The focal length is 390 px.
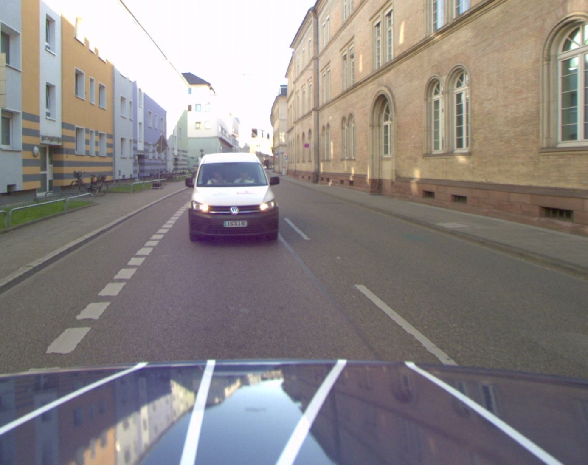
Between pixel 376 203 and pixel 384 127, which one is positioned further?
pixel 384 127

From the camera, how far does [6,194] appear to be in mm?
10922

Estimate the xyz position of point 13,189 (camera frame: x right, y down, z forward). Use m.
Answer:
(-9.43, -1.29, 11.35)

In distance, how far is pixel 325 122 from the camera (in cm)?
2923

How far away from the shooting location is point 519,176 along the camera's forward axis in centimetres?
1078

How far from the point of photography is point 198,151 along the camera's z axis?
63.1 m

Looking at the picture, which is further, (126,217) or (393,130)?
(393,130)

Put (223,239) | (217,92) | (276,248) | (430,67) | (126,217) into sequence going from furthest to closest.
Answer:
1. (217,92)
2. (430,67)
3. (126,217)
4. (276,248)
5. (223,239)

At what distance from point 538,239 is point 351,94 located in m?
15.6

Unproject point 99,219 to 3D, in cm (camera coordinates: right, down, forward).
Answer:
(-554, -28, 1024)

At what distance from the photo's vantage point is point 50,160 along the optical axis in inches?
575

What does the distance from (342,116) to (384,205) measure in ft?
35.2

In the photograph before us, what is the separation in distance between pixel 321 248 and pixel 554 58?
6790 millimetres

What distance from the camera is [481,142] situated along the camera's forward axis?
39.3 ft

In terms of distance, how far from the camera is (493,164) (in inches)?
458

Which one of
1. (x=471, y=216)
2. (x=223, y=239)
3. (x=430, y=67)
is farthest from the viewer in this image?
(x=430, y=67)

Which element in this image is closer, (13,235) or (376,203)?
(13,235)

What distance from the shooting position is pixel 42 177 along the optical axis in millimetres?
13996

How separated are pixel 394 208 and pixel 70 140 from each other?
45.3 ft

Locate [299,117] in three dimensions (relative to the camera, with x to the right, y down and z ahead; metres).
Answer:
(0.43, -11.59, 39.05)

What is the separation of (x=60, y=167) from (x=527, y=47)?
16.3 meters

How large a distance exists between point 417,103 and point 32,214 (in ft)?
46.0

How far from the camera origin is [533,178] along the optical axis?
10.4 meters
